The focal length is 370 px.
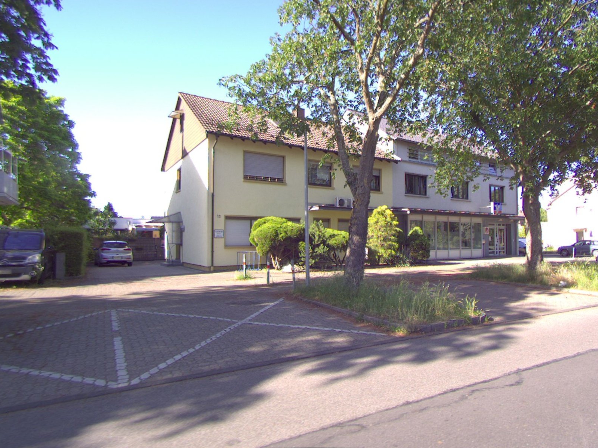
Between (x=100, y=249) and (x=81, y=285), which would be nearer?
(x=81, y=285)

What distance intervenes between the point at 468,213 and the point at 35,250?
929 inches

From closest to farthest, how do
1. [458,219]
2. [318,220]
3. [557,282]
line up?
1. [557,282]
2. [318,220]
3. [458,219]

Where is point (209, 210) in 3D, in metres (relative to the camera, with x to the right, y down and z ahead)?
(-3.98, -0.60, 16.68)

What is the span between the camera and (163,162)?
2414 cm

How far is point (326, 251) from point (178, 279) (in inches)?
269

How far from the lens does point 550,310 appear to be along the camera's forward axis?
7.68 m

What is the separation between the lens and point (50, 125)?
85.2ft

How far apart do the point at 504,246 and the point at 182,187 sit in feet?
81.6

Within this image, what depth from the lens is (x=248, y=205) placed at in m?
17.6

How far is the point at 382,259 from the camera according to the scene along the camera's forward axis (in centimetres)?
1916

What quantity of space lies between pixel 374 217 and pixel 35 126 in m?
23.7

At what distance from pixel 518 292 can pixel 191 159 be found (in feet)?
49.9

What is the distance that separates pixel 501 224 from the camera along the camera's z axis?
95.1 ft

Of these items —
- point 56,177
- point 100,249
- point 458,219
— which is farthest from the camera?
point 56,177

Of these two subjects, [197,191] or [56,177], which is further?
[56,177]

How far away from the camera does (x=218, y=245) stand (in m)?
16.9

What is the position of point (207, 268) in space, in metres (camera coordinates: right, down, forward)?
(-3.95, 1.87, 16.17)

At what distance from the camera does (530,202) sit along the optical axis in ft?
42.2

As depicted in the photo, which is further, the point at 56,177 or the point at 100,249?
the point at 56,177

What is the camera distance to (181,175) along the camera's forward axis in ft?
67.0

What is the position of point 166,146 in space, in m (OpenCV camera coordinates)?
(-8.26, -4.67, 23.44)

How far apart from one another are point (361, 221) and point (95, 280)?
8.87 m
